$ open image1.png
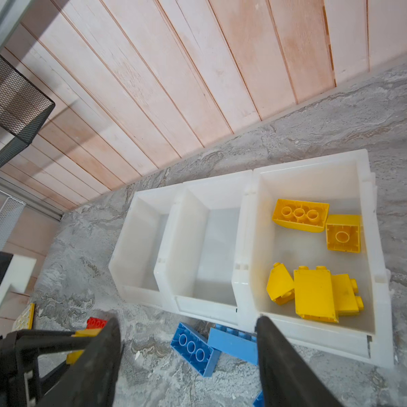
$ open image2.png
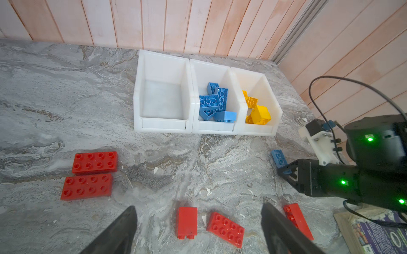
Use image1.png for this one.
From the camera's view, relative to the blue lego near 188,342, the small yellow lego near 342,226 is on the right.
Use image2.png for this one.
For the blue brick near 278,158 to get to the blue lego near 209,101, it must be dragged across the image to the left.
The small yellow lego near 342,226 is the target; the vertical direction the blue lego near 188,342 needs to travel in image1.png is up.
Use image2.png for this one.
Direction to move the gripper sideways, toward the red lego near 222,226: right.
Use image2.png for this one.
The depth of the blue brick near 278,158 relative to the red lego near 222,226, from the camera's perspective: farther.
